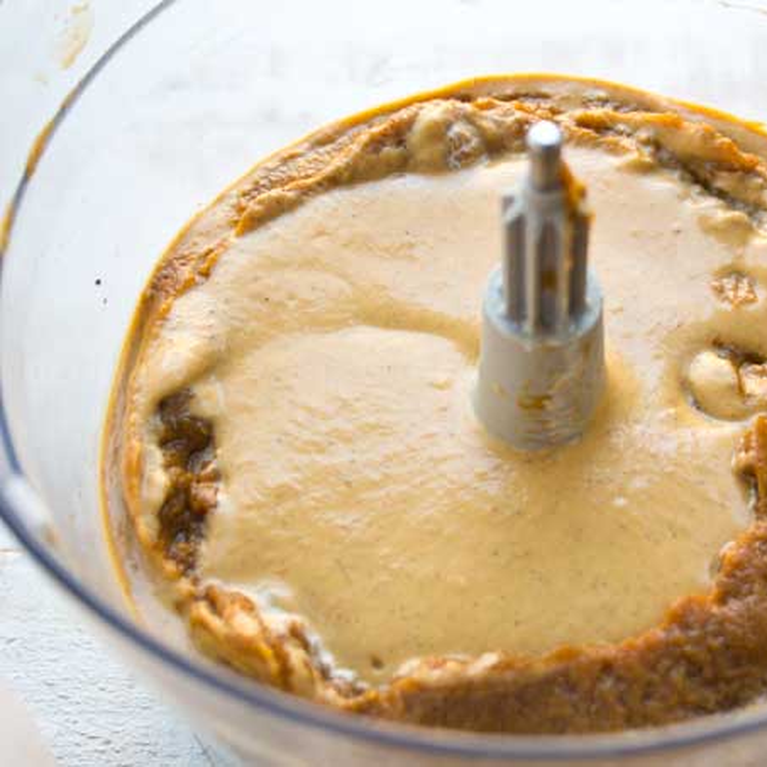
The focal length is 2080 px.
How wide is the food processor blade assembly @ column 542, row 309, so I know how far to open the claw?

2 centimetres

